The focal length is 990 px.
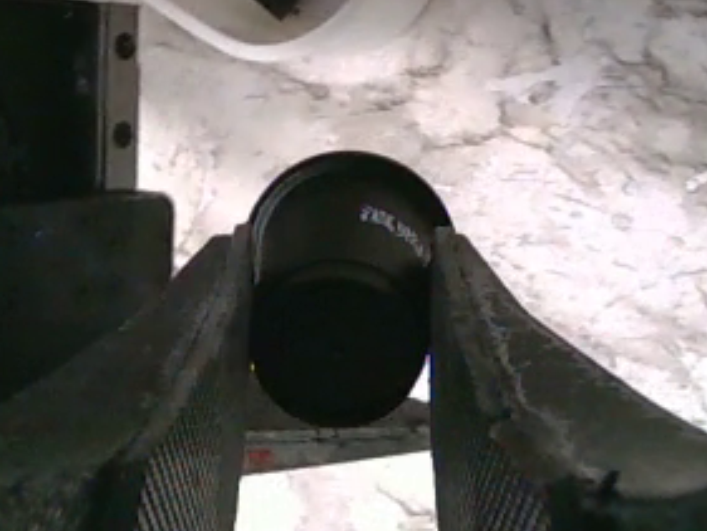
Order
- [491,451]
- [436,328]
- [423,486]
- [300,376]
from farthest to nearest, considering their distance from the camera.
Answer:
1. [423,486]
2. [300,376]
3. [436,328]
4. [491,451]

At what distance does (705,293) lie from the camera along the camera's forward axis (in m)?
0.337

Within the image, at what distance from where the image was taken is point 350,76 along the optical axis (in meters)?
0.402

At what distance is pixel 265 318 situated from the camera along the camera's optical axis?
0.136m

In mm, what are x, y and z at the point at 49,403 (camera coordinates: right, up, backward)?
(-26, -12, -86)

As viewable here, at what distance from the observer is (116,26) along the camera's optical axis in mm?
216

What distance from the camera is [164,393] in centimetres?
8.8

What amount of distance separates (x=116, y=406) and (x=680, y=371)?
0.289 meters

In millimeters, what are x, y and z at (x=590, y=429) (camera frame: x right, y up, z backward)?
(18, -13, -79)

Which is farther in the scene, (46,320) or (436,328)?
(46,320)

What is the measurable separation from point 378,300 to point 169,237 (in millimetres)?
101

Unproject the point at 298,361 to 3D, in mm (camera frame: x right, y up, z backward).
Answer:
(-8, -13, -137)

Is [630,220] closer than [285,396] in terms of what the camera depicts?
No

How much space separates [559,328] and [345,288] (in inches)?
9.45

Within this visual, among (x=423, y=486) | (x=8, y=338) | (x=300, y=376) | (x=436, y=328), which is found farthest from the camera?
(x=423, y=486)

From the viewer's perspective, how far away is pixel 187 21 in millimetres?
360

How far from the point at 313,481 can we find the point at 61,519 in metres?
0.377

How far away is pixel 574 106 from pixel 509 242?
5.6cm

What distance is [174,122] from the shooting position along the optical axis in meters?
0.446

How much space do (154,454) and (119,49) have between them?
16.2cm

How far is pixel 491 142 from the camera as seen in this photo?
1.223 feet

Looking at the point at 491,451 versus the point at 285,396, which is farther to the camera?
the point at 285,396

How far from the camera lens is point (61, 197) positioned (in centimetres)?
20.6
